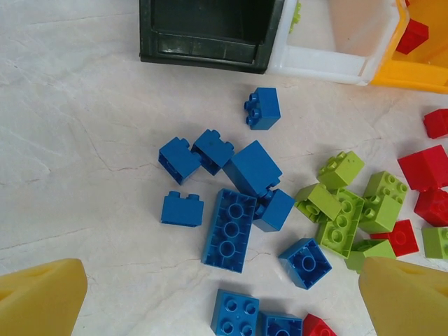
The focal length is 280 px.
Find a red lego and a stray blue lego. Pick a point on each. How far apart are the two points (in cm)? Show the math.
Red lego: pixel (414, 35), depth ≈ 34.0 cm
Stray blue lego: pixel (262, 108), depth ≈ 25.5 cm
Difference across the image ≈ 23.2 cm
Depth difference = 34.0 - 25.5 = 8.5 cm
Distance = √(difference across the image² + depth difference²) = √(23.2² + 8.5²) = 24.7 cm
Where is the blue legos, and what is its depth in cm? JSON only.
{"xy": [229, 229], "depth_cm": 23.3}
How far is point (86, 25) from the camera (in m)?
0.268
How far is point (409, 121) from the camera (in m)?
0.337
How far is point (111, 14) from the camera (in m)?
0.278
